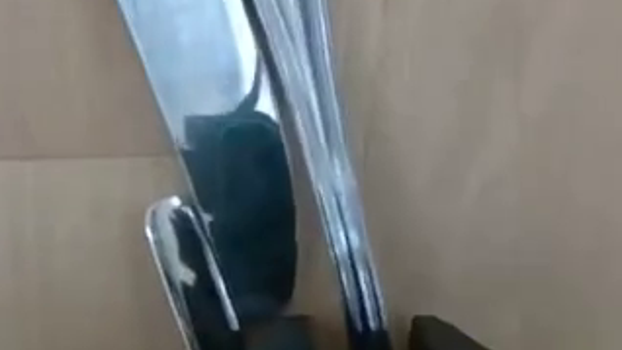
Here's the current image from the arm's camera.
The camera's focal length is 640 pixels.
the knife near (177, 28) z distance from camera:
9.6 cm
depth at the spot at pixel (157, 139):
9.5 cm
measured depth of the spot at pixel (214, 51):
9.4 cm
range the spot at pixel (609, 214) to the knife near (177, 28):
7.5 cm
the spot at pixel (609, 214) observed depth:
10.6 cm
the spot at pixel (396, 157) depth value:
10.0 cm
